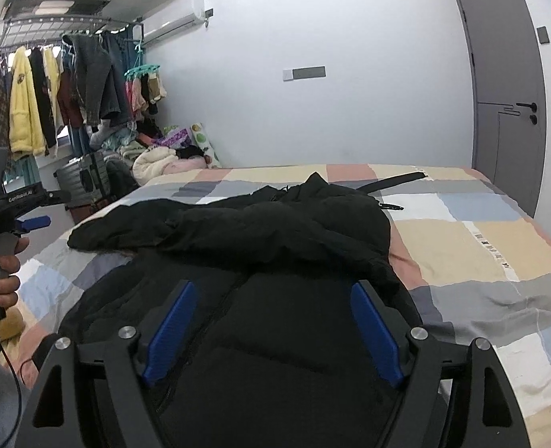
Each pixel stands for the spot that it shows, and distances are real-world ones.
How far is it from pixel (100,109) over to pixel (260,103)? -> 127 centimeters
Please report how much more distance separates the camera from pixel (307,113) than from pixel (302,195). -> 118 centimeters
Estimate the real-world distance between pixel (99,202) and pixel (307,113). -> 185 centimeters
